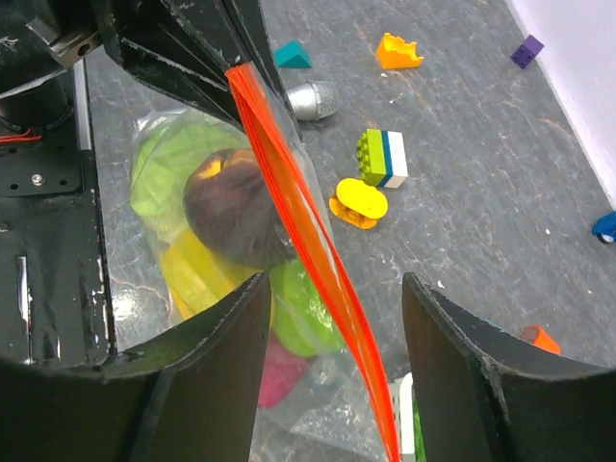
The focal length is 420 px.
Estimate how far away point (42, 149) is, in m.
0.41
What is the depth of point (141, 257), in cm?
41.1
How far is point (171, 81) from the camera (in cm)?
18.1
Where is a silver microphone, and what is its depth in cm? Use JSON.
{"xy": [316, 95], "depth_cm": 49.3}
